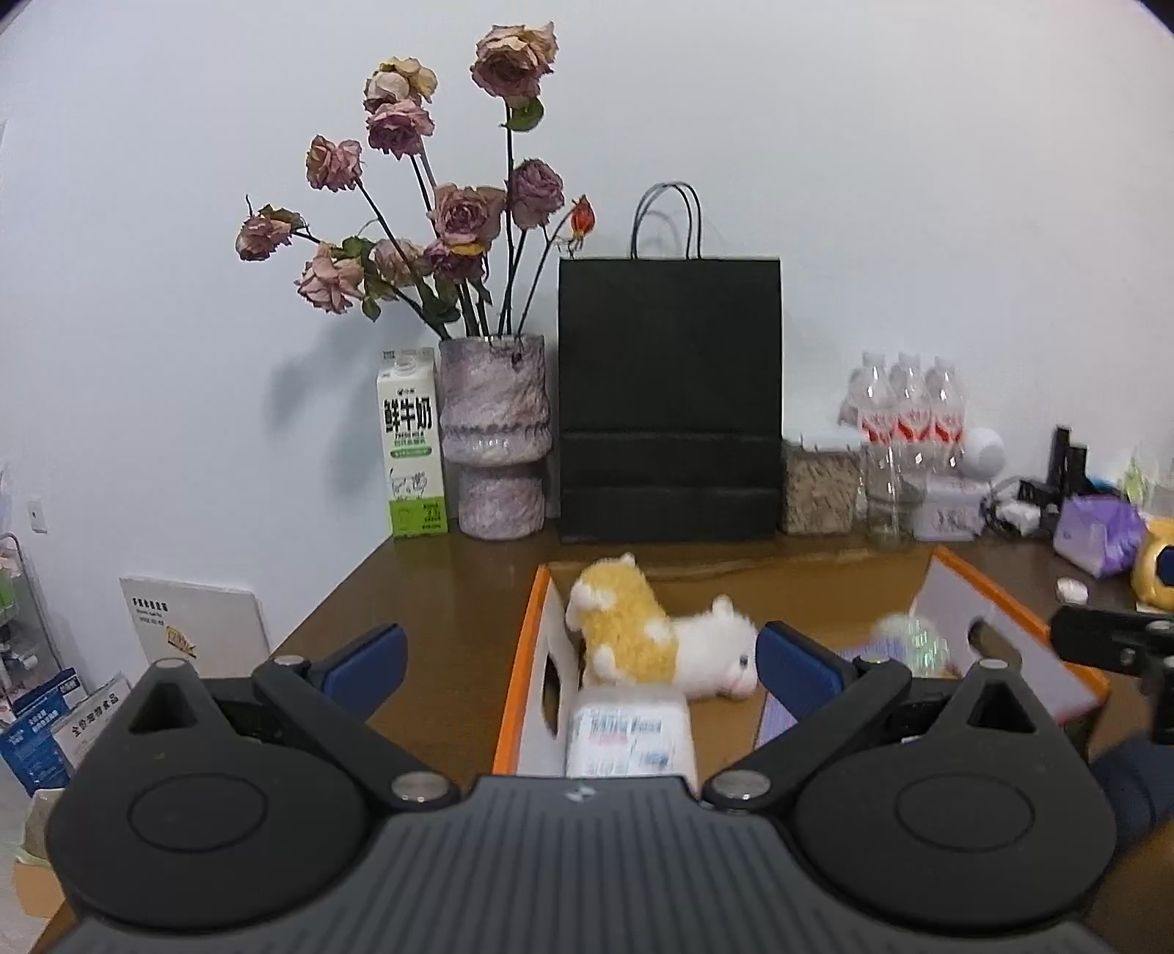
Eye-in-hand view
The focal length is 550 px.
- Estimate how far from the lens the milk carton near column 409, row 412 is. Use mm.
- 638 mm
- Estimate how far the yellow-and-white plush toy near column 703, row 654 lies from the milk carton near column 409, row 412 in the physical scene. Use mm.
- 464 mm
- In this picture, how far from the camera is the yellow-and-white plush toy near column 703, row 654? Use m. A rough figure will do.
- 0.33 m
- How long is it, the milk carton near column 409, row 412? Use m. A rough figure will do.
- 0.23 m
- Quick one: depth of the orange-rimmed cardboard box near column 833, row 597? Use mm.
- 404 mm
